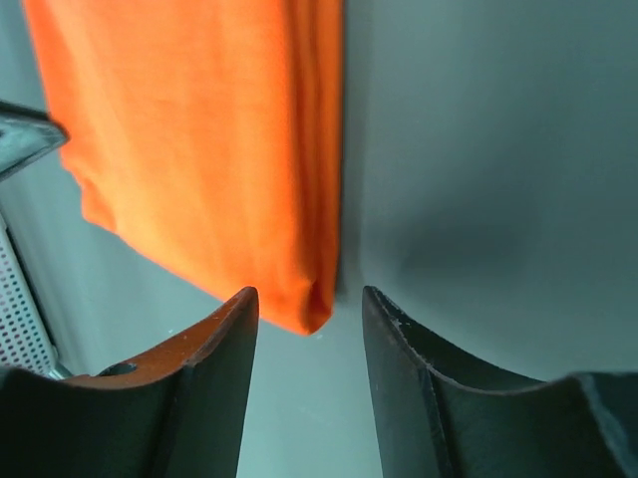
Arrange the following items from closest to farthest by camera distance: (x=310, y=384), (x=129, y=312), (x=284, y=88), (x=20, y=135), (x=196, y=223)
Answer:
1. (x=284, y=88)
2. (x=196, y=223)
3. (x=310, y=384)
4. (x=20, y=135)
5. (x=129, y=312)

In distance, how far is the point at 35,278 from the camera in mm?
580

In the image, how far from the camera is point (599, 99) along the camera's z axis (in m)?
0.095

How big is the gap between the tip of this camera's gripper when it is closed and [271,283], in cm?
2.0

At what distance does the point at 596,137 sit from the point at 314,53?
3.37 inches

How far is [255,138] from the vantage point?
0.449 ft

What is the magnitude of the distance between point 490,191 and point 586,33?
0.045 m

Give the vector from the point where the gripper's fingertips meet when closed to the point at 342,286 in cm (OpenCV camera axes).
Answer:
(1.4, -0.1, 2.3)

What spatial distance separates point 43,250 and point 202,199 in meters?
0.446

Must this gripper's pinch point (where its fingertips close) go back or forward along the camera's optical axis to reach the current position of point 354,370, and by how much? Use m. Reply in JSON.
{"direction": "forward", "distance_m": 0.036}

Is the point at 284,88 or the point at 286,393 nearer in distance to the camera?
the point at 284,88

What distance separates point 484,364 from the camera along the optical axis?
0.262 feet

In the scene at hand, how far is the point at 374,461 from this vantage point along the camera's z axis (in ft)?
0.649

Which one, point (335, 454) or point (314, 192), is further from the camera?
point (335, 454)

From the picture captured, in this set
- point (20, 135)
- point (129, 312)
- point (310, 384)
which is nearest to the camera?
point (310, 384)

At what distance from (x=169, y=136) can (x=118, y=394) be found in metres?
0.140

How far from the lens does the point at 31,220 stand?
0.484 meters

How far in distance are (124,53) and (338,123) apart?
10.6 cm

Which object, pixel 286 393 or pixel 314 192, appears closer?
pixel 314 192

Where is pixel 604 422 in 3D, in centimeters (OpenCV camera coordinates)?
(2.4, 1.5, 3.2)

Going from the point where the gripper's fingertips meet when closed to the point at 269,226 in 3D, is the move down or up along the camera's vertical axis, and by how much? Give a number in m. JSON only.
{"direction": "up", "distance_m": 0.026}

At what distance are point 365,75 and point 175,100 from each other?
0.077m

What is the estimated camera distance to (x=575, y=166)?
0.103 meters

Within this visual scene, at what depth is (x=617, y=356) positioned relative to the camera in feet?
0.363

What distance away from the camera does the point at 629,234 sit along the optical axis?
0.327ft

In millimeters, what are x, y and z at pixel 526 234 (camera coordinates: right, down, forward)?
(62, -2, 116)

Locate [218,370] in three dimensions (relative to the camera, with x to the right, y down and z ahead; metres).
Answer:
(-0.023, 0.029, 0.088)
